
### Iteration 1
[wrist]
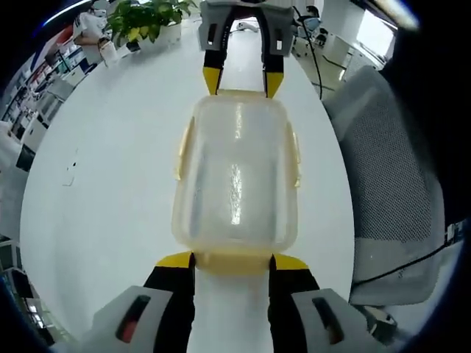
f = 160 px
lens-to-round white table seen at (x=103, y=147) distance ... 9.5 inches
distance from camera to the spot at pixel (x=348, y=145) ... 10.5 inches
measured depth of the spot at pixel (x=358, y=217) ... 8.5 inches

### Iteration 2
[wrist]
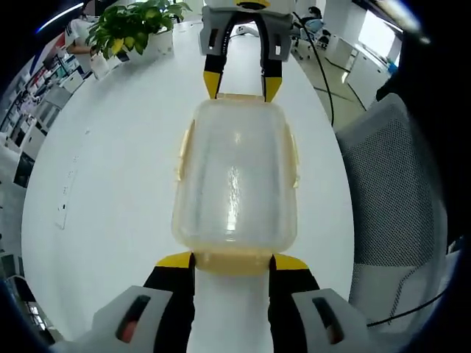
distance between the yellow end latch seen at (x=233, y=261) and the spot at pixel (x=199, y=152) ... 5.4 inches
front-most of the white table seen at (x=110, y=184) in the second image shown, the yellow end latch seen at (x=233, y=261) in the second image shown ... The yellow end latch
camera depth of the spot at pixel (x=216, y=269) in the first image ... 4.2 inches
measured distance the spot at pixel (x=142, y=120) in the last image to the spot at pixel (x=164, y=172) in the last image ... 5.8 inches
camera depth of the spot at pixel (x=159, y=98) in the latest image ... 11.5 inches
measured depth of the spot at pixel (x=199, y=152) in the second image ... 7.6 inches
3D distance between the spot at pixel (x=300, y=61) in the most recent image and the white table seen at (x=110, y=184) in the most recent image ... 128.9 inches
